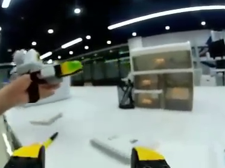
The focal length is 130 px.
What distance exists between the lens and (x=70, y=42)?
16.425 feet

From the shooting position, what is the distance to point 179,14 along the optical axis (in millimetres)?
3580

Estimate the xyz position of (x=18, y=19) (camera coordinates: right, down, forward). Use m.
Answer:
(-2.539, -1.913, 2.534)

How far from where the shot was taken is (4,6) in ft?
5.007

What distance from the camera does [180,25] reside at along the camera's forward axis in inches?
166.20

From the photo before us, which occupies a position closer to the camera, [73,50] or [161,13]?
[161,13]

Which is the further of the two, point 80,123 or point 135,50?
point 135,50

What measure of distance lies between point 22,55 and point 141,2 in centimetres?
354.4

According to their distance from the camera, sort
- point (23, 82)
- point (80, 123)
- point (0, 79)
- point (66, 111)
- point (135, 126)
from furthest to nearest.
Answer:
point (0, 79) → point (66, 111) → point (80, 123) → point (135, 126) → point (23, 82)

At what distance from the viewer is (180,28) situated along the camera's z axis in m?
4.343

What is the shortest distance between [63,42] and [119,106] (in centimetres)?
531.5

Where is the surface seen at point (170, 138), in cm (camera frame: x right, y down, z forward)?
(13.2, 11.6, 24.0)

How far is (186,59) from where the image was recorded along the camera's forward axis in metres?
0.360

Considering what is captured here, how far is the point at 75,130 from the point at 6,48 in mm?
5843

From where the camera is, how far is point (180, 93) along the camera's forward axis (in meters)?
0.387

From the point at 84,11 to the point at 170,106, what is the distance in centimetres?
361.7

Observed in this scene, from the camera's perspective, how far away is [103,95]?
2.971 ft
